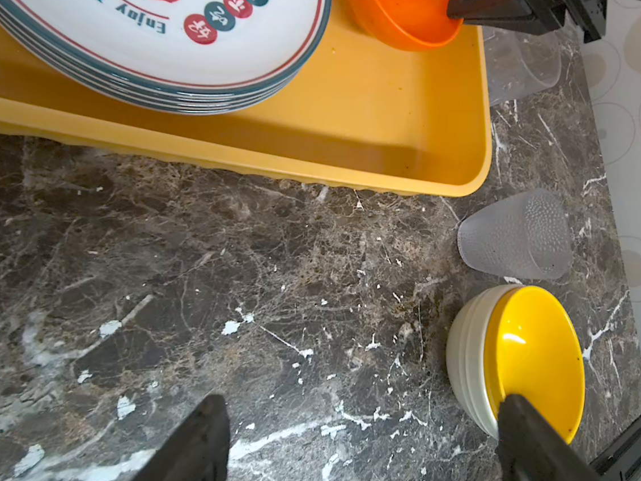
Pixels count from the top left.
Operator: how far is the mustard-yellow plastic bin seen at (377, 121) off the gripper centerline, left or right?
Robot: That's 1.6cm right.
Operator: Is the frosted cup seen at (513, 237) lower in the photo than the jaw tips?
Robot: No.
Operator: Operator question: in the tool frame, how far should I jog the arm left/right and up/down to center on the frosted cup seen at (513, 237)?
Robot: It's 12.7cm right and 7.9cm down in the gripper's frame.
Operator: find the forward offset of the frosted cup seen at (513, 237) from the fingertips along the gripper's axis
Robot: 20.7cm ahead.
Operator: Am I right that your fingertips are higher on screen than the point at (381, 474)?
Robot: Yes.
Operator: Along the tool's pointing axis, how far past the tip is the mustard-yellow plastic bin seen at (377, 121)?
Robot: Something like 26.9cm.
